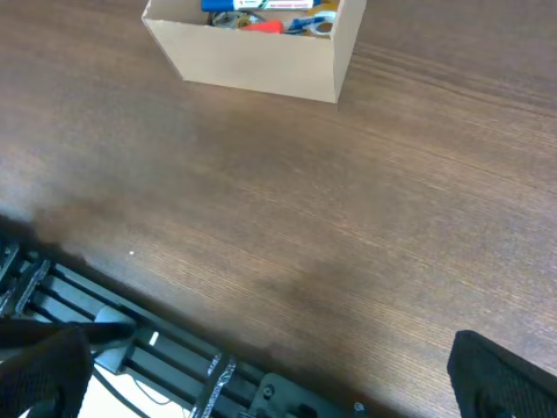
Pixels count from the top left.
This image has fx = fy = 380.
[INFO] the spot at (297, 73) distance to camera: 370 mm
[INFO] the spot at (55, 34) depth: 527 mm
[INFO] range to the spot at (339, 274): 358 mm
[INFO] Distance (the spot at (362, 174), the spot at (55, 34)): 481 mm
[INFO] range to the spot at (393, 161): 379 mm
